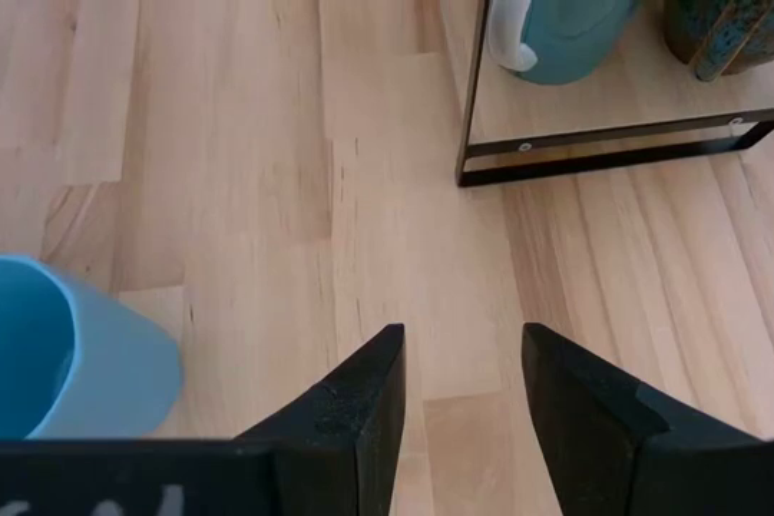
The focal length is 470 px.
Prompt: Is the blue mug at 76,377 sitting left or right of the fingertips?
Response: Left, as far as I can tell.

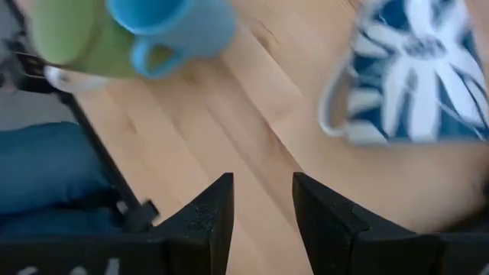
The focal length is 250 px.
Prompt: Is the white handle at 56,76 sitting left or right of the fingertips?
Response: Left, as far as I can tell.

